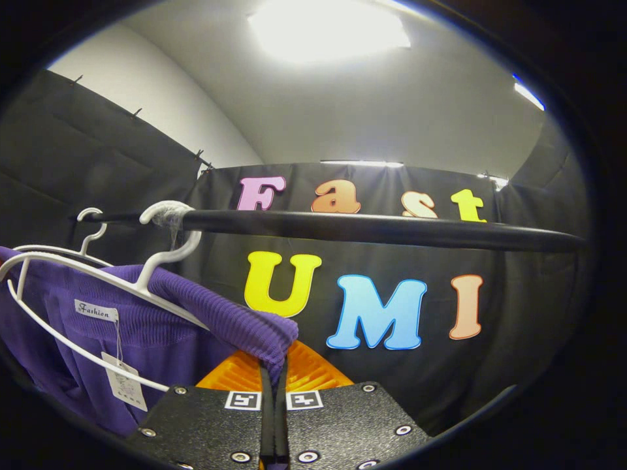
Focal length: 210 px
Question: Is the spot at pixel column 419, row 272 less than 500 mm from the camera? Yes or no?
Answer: No.

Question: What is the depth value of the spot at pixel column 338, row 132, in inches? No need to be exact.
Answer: Maybe 83 in.

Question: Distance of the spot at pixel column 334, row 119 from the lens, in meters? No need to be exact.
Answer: Roughly 1.93 m from the viewpoint.

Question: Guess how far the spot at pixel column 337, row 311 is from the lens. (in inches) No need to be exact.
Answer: Its depth is about 28 in.

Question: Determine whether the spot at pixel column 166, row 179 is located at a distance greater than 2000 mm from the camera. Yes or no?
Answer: No.

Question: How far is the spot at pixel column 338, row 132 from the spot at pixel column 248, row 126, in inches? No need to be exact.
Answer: They're about 42 in apart.

